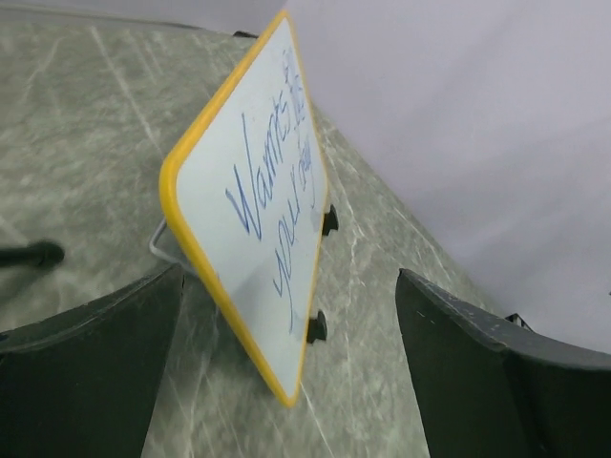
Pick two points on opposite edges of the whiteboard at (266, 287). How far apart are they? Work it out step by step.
True span: about 22.3 cm
Edge pixels: (220, 87), (293, 404)
Span in the image = sqrt((293 - 220)^2 + (404 - 87)^2) = 325 px
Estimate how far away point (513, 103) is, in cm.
57.0
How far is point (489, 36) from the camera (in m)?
0.551
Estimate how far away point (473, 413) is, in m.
0.081
